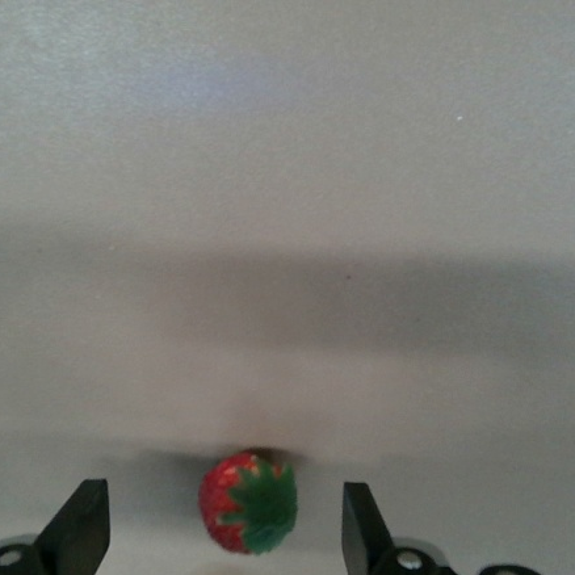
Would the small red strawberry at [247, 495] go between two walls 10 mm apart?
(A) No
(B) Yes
A
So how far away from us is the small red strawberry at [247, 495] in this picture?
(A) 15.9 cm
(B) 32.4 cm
A
